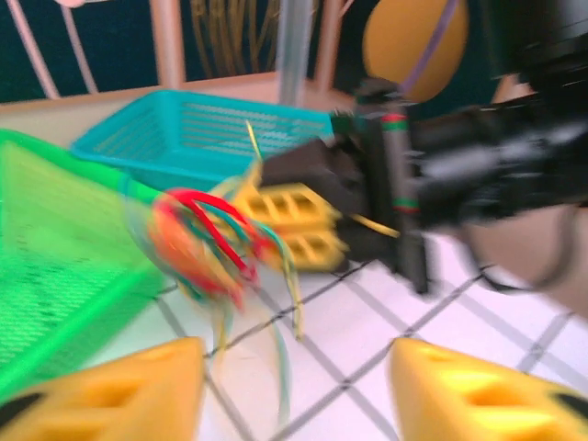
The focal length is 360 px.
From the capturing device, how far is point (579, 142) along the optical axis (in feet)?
0.49

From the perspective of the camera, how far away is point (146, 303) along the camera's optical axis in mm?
382

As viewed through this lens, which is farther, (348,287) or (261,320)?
(348,287)

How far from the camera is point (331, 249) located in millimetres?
171

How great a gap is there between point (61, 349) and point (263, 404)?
169mm

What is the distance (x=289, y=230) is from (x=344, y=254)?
1.10 inches

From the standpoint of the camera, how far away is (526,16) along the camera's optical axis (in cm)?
15.1

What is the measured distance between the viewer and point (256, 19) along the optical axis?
0.67 metres

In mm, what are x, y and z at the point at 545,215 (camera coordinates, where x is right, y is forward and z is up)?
(339, 482, 10)

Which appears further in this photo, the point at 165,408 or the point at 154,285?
the point at 154,285

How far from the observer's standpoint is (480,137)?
0.513 feet

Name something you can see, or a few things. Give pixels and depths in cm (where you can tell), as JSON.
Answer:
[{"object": "basket", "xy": [46, 266], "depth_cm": 41.7}, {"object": "cables", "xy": [207, 241]}]

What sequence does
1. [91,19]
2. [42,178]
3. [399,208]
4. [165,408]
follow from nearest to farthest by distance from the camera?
[165,408] → [399,208] → [42,178] → [91,19]

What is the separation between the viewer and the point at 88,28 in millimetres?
515

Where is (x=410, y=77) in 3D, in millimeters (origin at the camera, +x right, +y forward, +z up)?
(189, 579, 232)

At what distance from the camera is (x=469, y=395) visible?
0.237ft

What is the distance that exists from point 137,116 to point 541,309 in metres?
0.62

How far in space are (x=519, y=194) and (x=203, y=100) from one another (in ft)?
1.85
